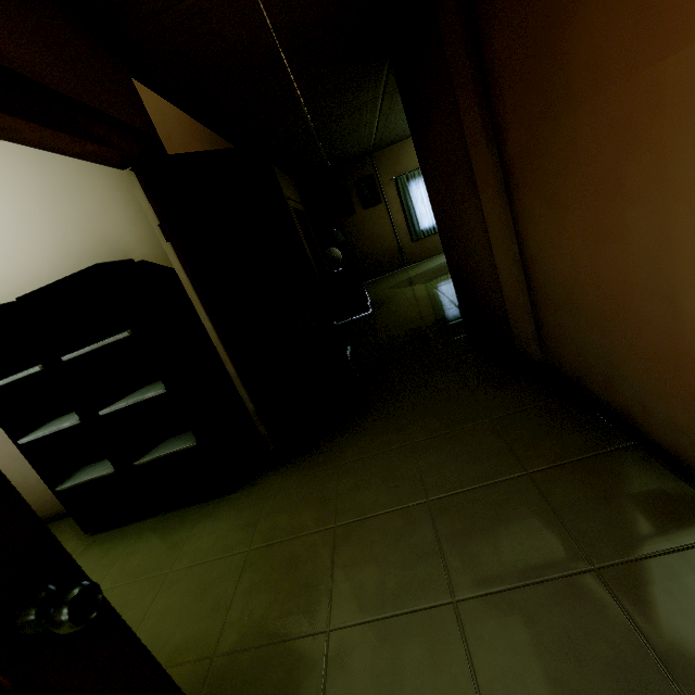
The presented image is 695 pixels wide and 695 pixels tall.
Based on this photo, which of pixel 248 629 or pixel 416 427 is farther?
pixel 416 427

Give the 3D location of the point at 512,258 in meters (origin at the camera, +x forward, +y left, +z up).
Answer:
(2.18, -1.03, 0.56)

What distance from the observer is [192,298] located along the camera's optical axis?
7.30 feet

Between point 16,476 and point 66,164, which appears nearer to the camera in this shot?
point 66,164

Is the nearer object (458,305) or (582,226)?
(582,226)

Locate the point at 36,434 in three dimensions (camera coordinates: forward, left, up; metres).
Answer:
(2.32, 2.08, -0.58)

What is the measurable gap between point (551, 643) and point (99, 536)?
291 cm

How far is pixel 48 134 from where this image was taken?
1.39 metres

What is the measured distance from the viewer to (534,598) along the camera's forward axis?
1193 mm

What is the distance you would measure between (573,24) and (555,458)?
1.73 m

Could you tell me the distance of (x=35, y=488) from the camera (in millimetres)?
2926

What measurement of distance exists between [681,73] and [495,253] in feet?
5.08

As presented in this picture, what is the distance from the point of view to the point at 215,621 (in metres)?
1.56

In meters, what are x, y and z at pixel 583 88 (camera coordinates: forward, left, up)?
(1.21, -0.82, 0.90)

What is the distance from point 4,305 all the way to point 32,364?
2.15 ft

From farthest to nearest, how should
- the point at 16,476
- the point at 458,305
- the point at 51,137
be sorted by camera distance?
the point at 458,305, the point at 16,476, the point at 51,137

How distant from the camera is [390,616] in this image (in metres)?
1.31

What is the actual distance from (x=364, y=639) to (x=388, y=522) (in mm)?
507

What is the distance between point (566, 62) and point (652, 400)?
133cm

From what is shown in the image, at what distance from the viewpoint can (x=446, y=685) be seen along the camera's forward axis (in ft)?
3.50

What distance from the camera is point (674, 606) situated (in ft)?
3.42

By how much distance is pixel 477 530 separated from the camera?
4.94 feet

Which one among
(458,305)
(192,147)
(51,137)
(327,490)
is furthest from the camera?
(192,147)
